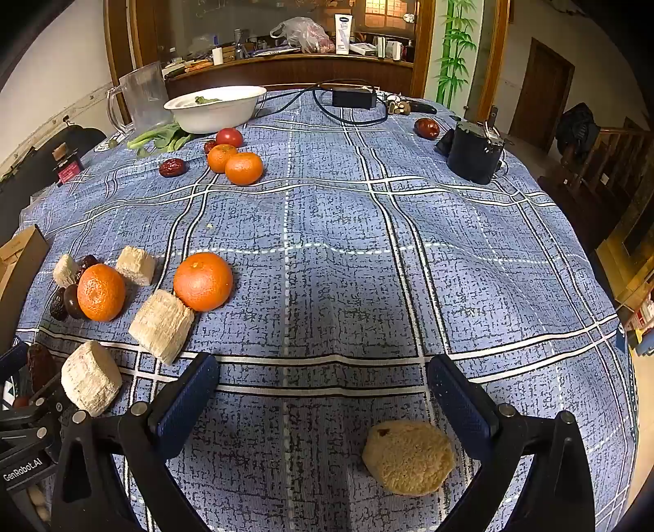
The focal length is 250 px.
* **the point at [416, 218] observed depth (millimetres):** 171
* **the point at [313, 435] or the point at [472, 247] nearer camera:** point at [313, 435]
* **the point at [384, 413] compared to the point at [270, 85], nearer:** point at [384, 413]
